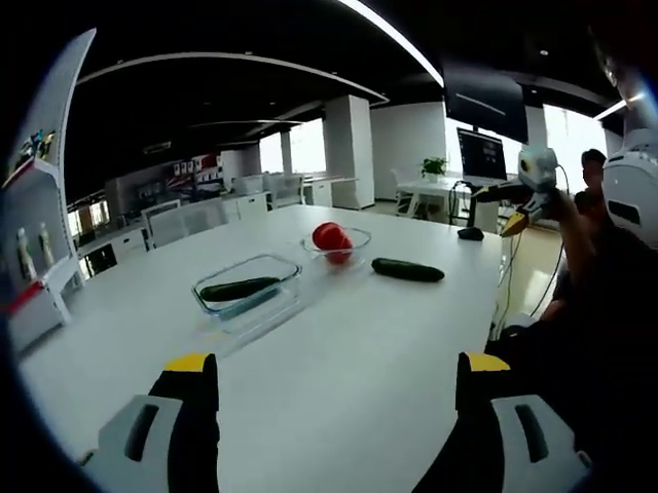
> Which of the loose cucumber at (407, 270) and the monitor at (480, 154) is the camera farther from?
the monitor
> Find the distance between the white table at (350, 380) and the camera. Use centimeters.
22.5 centimeters
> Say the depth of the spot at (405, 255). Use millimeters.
544 millimeters
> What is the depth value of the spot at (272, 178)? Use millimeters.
2594 millimeters
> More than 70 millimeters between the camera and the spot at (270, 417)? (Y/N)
Y
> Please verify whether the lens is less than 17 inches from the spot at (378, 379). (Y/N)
Y
